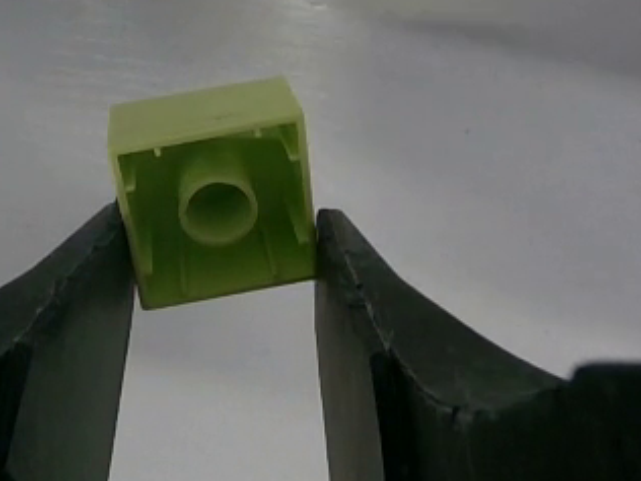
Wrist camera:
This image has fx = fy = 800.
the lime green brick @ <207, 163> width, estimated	0.03m
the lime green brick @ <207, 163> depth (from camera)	0.13m
